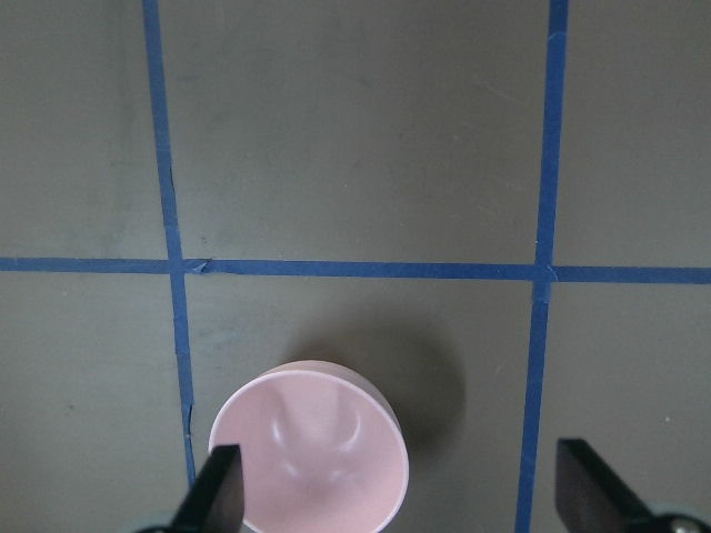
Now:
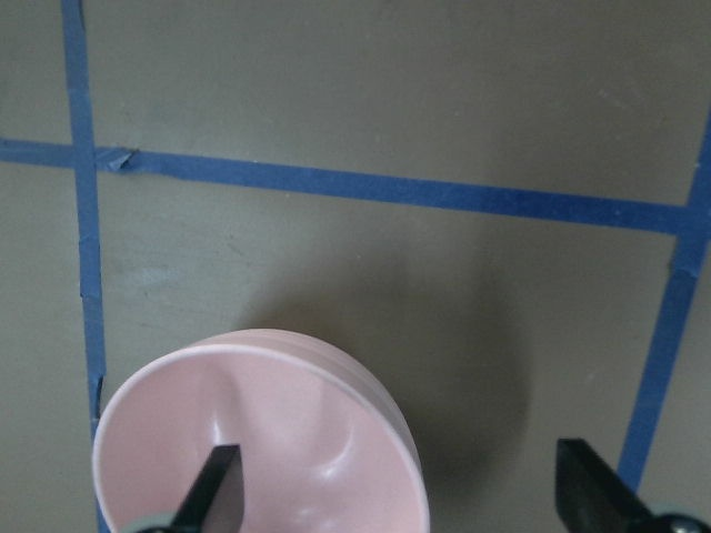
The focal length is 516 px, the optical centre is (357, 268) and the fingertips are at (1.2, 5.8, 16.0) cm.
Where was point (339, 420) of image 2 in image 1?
[350, 413]
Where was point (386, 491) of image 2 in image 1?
[383, 451]
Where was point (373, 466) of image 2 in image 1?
[375, 438]
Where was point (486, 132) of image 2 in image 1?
[418, 233]
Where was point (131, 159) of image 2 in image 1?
[207, 265]
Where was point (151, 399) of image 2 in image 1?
[238, 413]
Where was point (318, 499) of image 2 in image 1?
[342, 465]
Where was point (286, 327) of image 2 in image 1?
[312, 357]
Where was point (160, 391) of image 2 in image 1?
[243, 407]
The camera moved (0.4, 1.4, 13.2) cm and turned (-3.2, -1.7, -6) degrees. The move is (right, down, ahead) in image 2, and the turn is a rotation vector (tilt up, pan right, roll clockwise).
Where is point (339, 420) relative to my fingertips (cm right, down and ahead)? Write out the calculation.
In image 1: (350, 413)
Lens distortion: small
With the camera's turn undone = (350, 413) rotated by (3.2, 1.7, 6) degrees = (352, 382)
Shift in y = 382 - 420 = -38 px
Pixels from centre = 382 - 268 = 114 px
Depth = (focal length * move down - pixels from centre * move ahead) / shift = (516 * 1.4 - 114 * 13.2) / (-38) = (722.4 - 1504.8) / (-38) = -782.4 / (-38) = 20.6 cm
Right of the camera = (x - centre x) * depth / focal length = (339 - 357) * 20.6 / 516 = -0.7 cm
Down from the camera = (y - centre y) * depth / focal length = (420 - 268) * 20.6 / 516 = 6.1 cm
Offset = (right, down, depth) - fingertips = (-0.7, 6.1, 20.6) - (1.2, 5.8, 16.0) = (-1.9, 0.3, 4.6) cm
Would closing now pinch that exact spot? no
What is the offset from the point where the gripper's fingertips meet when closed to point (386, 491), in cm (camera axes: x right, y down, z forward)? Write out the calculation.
In image 1: (383, 451)
Lens distortion: small
With the camera's turn undone = (383, 451) rotated by (3.2, 1.7, 6) degrees = (380, 422)
Shift in y = 422 - 491 = -69 px
Pixels from centre = 422 - 268 = 154 px
Depth = (focal length * move down - pixels from centre * move ahead) / shift = (516 * 1.4 - 154 * 13.2) / (-69) = (722.4 - 2032.8) / (-69) = -1310.4 / (-69) = 19.0 cm
Right of the camera = (x - centre x) * depth / focal length = (386 - 357) * 19.0 / 516 = 1.1 cm
Down from the camera = (y - centre y) * depth / focal length = (491 - 268) * 19.0 / 516 = 8.2 cm
Offset = (right, down, depth) - fingertips = (1.1, 8.2, 19.0) - (1.2, 5.8, 16.0) = (-0.1, 2.4, 3.0) cm
Would closing now pinch that exact spot? no
